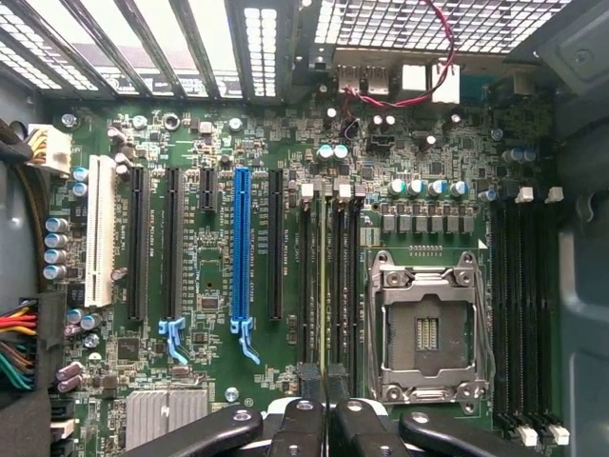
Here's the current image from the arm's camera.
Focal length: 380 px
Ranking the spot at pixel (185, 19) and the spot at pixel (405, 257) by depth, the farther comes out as the spot at pixel (405, 257).
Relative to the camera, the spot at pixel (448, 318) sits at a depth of 23.5 centimetres.
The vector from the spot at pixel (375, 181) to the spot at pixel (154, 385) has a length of 18.3 centimetres.
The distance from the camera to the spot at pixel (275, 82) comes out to 20.6 centimetres.
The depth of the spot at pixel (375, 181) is 23.9 centimetres.
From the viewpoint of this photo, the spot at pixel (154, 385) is 22.2 centimetres away.
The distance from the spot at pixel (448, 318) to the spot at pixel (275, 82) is 17.6 centimetres.
